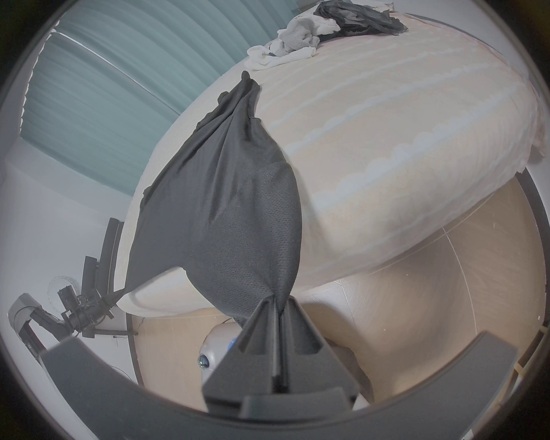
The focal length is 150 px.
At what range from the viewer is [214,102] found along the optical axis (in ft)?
1.507

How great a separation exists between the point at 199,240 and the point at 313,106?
245 millimetres

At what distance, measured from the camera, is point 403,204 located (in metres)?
0.107

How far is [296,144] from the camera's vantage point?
0.536 feet

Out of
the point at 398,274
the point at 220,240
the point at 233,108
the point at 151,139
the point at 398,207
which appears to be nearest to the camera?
the point at 398,207

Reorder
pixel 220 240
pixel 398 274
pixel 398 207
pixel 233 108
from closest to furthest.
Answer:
pixel 398 207 < pixel 220 240 < pixel 233 108 < pixel 398 274

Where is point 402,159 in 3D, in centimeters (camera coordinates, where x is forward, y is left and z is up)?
(9.9, -11.2, 5.3)

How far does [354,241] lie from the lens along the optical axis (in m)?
0.131

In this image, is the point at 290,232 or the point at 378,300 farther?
the point at 378,300

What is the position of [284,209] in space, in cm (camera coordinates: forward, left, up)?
(12.1, -0.8, 0.9)

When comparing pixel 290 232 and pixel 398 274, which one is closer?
pixel 290 232

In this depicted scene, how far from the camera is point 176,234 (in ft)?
0.776

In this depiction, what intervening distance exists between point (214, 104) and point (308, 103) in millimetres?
456

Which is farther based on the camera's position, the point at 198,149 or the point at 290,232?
the point at 198,149

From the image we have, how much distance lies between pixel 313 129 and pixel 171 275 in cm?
32.2

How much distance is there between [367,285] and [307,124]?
1.546ft

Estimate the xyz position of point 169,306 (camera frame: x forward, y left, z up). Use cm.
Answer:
(30.3, 27.4, -22.4)

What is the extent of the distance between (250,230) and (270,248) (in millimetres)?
30

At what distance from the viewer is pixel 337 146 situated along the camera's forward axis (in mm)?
133

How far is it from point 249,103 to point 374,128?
26.0 cm

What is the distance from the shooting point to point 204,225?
0.621ft

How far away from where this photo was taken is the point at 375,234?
0.125 meters

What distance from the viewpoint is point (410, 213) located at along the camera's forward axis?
109 mm
